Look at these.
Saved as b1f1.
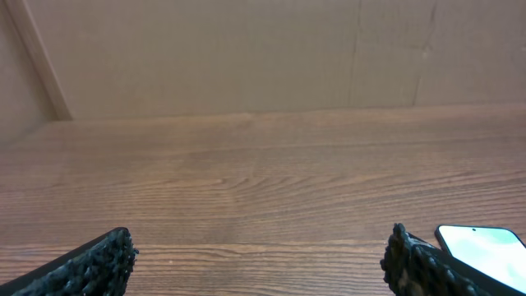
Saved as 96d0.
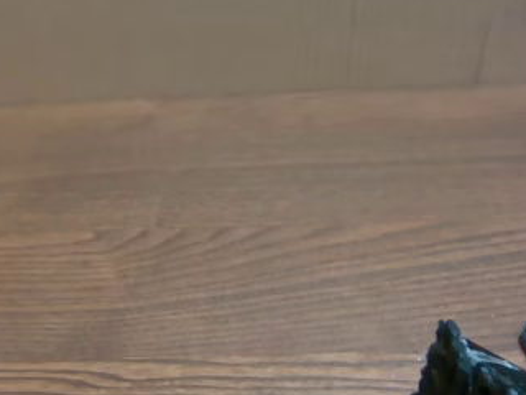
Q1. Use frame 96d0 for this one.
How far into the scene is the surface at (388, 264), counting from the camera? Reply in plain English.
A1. The distance between the lens and the surface at (388, 264) is 14.8 inches.

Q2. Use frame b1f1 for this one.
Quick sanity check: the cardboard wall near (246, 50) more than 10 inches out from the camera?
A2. yes

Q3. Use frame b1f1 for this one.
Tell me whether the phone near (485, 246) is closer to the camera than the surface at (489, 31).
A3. yes

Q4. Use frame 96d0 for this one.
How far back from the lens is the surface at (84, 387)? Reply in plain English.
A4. The depth of the surface at (84, 387) is 11.1 inches.

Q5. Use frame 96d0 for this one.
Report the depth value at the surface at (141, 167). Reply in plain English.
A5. The camera depth at the surface at (141, 167) is 18.6 inches.

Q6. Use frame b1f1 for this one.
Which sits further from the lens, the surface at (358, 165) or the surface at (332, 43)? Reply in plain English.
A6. Checking the surface at (332, 43) against the surface at (358, 165), the farther from the camera turns out to be the surface at (332, 43).

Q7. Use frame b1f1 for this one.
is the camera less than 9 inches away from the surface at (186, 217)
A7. no

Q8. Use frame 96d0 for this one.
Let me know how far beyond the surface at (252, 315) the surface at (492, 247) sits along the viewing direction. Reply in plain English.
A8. Along the viewing axis, the surface at (492, 247) lies beyond the surface at (252, 315) by 2.5 inches.

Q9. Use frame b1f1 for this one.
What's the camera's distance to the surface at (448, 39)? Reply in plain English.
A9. The surface at (448, 39) has a depth from the camera of 21.1 inches.

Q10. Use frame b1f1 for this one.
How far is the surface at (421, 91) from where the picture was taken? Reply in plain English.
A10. The surface at (421, 91) has a depth from the camera of 23.2 inches.

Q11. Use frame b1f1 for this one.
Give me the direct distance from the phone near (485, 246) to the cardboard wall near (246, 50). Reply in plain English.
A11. Taking depth into account, the phone near (485, 246) and the cardboard wall near (246, 50) are 19.5 inches apart.

